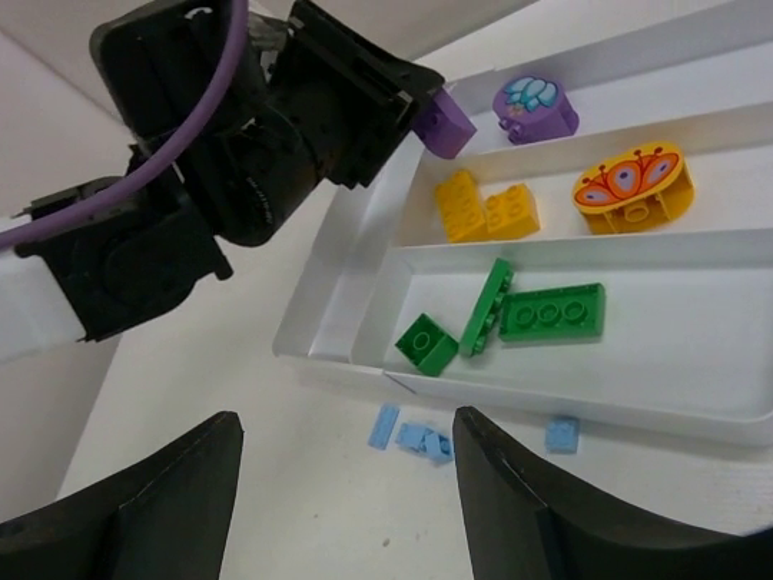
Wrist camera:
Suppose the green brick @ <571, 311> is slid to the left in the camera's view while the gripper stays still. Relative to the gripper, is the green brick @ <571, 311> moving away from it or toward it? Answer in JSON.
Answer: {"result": "toward it"}
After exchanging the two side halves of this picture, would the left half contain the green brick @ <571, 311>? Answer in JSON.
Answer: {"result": "yes"}
